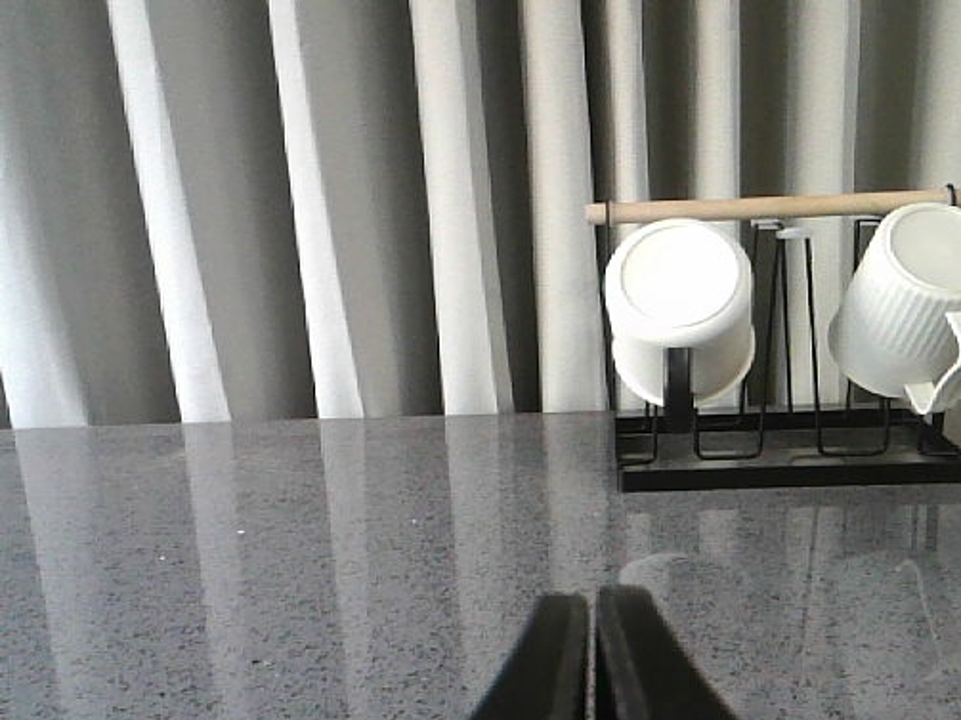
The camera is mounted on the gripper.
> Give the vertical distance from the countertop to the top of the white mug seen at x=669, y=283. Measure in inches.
6.2
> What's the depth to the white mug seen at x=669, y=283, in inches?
21.1
